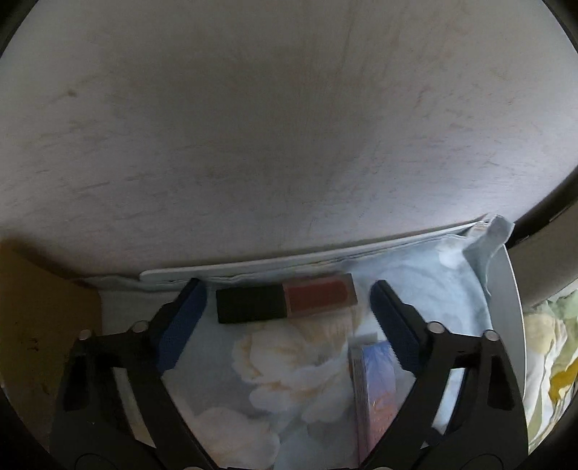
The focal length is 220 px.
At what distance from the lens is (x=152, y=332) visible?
0.213ft

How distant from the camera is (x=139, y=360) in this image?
0.052 metres

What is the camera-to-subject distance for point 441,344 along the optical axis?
58 mm
